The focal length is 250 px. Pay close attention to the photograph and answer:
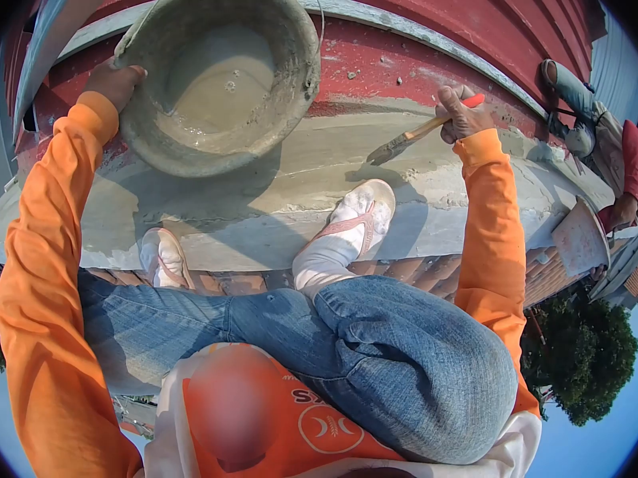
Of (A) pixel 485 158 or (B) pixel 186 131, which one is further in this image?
(B) pixel 186 131

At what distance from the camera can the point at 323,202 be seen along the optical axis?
411 mm

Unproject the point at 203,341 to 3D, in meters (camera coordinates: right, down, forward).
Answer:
(-0.143, 0.127, 0.261)

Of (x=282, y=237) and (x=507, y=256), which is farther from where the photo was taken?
(x=282, y=237)

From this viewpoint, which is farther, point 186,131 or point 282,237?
point 282,237

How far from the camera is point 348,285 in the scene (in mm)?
278

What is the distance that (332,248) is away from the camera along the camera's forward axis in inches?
15.53

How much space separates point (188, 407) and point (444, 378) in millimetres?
173

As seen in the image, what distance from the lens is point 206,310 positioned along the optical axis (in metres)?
0.308

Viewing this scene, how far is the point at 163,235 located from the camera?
0.395m

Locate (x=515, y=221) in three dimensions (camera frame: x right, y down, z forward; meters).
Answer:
(0.249, -0.024, 0.236)

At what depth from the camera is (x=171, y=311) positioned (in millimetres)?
260

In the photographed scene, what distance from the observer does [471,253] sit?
0.974ft

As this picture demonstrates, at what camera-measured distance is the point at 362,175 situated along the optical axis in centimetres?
45.3

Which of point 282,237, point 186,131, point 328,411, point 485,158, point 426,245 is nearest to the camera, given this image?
point 328,411

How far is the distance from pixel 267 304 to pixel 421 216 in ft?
1.051

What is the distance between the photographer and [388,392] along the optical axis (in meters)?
0.125

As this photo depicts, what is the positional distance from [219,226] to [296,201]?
0.142m

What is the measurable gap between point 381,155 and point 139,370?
0.442m

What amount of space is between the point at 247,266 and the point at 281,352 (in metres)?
0.303

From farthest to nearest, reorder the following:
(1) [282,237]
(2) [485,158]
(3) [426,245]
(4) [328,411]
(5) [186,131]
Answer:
(3) [426,245]
(1) [282,237]
(5) [186,131]
(2) [485,158]
(4) [328,411]

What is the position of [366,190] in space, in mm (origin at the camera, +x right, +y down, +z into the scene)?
(74, -76, 372)

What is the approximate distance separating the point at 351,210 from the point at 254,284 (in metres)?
0.495
